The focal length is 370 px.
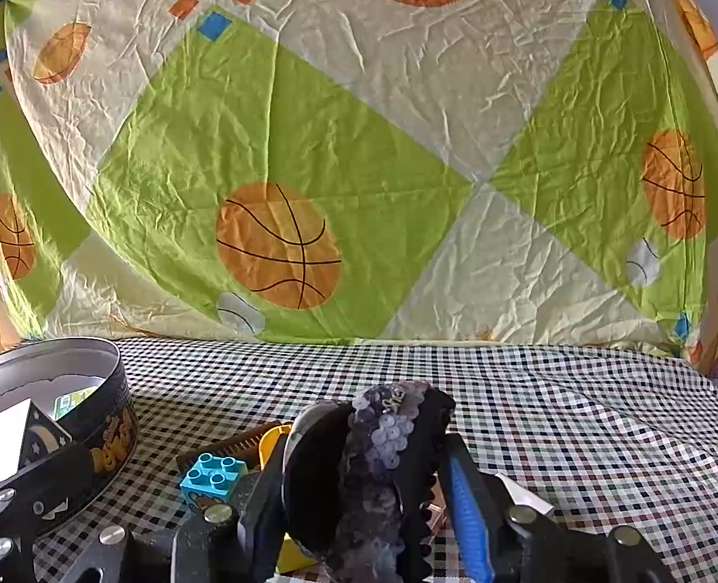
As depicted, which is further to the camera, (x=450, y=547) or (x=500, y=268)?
(x=500, y=268)

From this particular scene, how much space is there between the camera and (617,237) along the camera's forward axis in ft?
1.298

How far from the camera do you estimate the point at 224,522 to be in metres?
0.064

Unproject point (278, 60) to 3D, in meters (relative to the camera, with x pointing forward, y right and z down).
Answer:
(0.371, -0.095, -0.280)

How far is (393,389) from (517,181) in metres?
0.375

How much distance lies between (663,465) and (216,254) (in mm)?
527

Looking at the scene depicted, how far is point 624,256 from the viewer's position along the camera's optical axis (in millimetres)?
399

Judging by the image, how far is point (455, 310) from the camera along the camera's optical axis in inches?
17.80

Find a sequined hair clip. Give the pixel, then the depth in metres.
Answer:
(376, 487), 0.087 metres

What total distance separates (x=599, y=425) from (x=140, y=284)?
0.593 m

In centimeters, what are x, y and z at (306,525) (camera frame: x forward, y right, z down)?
(8.0, -1.4, 5.9)

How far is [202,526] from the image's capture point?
2.43 inches

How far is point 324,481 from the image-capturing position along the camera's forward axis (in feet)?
0.290

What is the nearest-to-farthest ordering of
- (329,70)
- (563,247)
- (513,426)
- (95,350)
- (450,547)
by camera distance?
(450,547) → (513,426) → (95,350) → (329,70) → (563,247)

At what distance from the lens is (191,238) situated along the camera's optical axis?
431 millimetres

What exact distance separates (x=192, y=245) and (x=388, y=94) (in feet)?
0.975

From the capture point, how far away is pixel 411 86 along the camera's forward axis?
0.377 metres

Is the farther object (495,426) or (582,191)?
(582,191)
